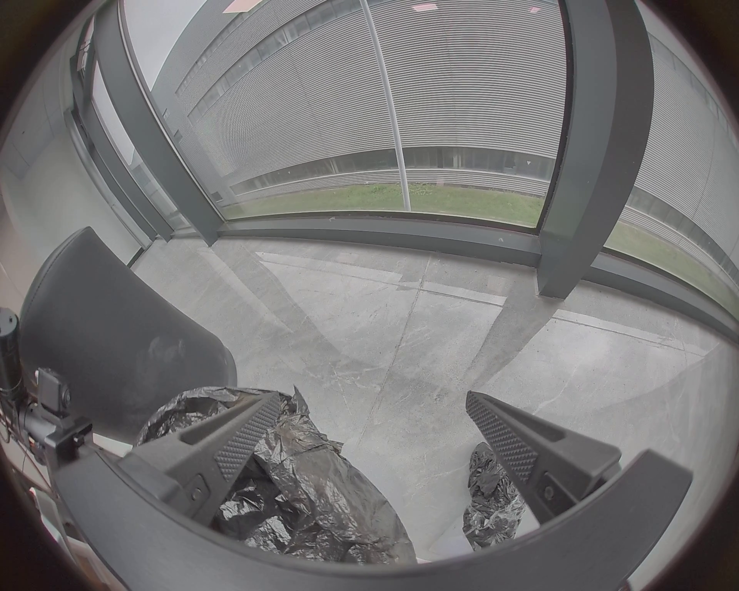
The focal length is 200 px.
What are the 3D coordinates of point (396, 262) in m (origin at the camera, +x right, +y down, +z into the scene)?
(0.073, -0.087, 0.507)

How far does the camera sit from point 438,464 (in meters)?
0.238

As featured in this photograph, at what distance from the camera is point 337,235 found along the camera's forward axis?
23.52 inches

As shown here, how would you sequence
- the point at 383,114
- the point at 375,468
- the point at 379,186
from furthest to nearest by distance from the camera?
1. the point at 379,186
2. the point at 383,114
3. the point at 375,468

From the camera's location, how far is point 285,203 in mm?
694

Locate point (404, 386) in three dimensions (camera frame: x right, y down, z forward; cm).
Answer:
(6.3, 15.6, 32.7)

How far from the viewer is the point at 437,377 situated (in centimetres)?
32.1

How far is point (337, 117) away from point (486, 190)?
16.15 inches

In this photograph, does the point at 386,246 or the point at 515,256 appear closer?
the point at 515,256

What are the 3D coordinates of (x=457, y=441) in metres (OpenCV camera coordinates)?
(0.138, 0.226, 0.251)

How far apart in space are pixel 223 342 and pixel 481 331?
646mm

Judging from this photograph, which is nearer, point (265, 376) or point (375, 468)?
point (375, 468)

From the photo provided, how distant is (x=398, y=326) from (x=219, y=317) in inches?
22.33

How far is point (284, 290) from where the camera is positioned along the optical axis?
544 millimetres

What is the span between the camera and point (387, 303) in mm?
439

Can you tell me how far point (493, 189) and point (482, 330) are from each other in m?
0.329

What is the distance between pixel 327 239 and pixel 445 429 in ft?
1.948

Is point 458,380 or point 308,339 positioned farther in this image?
point 308,339

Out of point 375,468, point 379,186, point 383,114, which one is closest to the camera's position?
point 375,468

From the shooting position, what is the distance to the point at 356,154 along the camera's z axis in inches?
18.10

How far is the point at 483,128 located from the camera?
0.302 meters

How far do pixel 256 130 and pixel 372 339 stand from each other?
28.75 inches

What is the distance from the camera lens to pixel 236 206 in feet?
2.681
